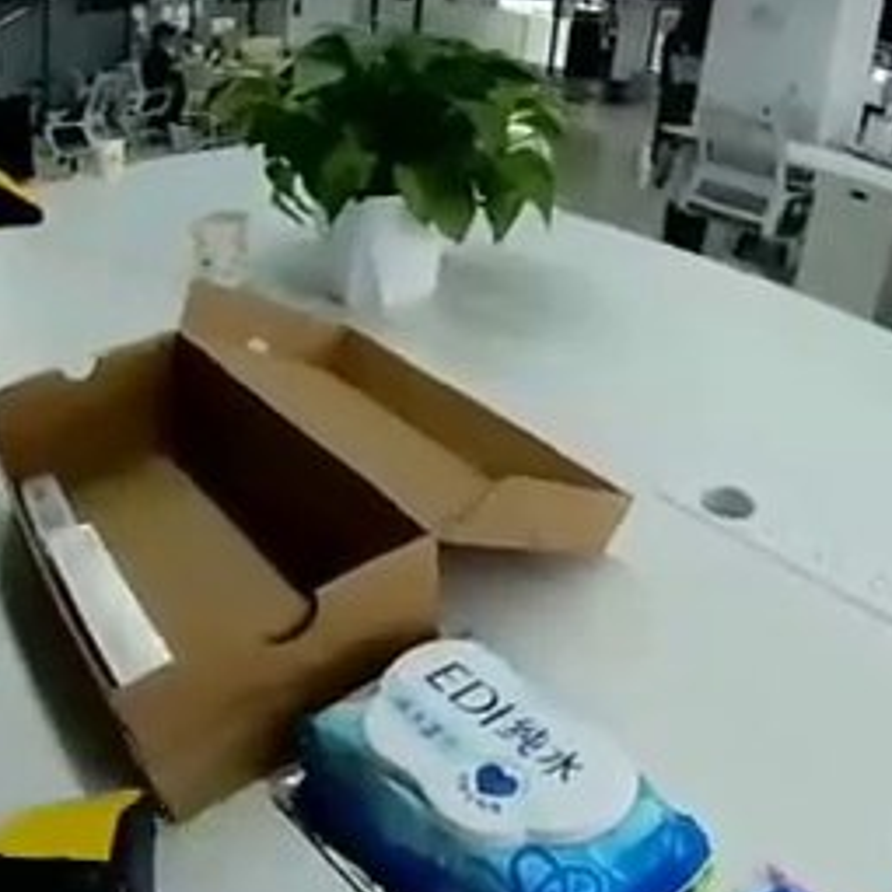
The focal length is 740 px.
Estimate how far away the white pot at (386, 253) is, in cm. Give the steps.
Real size: about 11.7 cm
Edges: (330, 253), (439, 253)
Size in pixels = 439 - 330 = 109 px
Distance from the camera = focal length * real size / size in pixels = 740 * 11.7 / 109 = 79.4 cm
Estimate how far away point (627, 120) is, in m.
5.336
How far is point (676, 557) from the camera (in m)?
0.468
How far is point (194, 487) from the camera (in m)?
0.466
